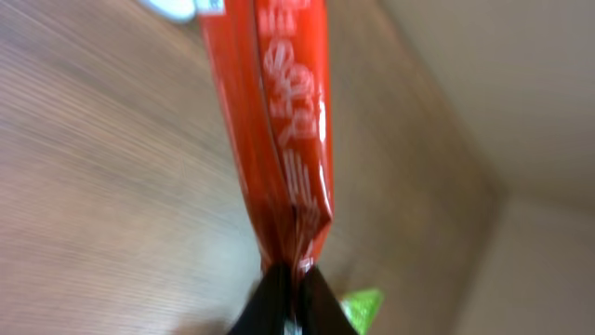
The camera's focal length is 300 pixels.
Relative to the surface at column 149, row 140, the surface at column 539, row 250 is further back by 39.6 cm.
The segment joining the surface at column 472, row 298 and the surface at column 80, row 198 has a length of 72.8 cm.
The camera's distance to the surface at column 472, row 298 is greater than its distance to the surface at column 80, row 198 by 44.0 cm.
The scene depth at the surface at column 509, row 178 is 59.9 cm.
From the lens, the surface at column 73, row 265 is about 20.0 cm away.
The distance between the lens and the surface at column 61, row 189 is 18.9 cm.
